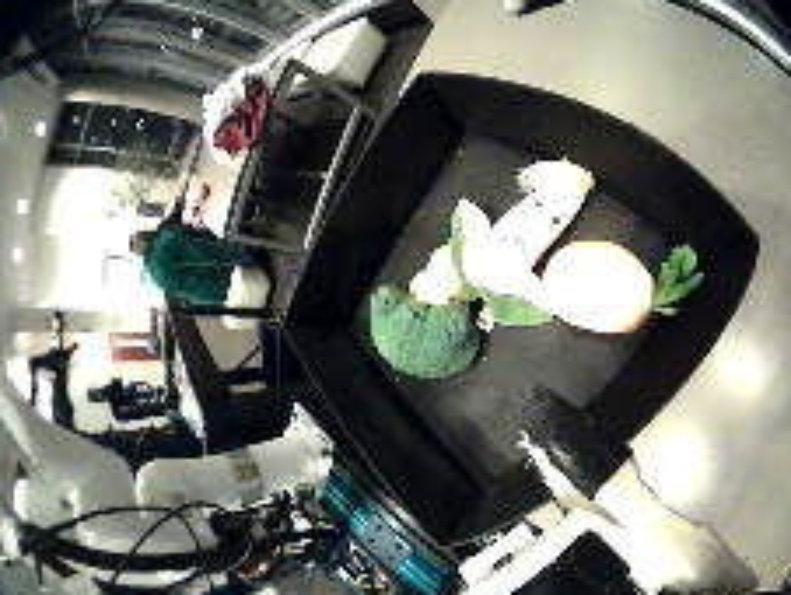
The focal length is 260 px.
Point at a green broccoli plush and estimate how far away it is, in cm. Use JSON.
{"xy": [432, 341], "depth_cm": 28.8}
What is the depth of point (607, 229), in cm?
24.4
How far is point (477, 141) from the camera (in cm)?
33.0
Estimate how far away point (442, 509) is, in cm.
27.1
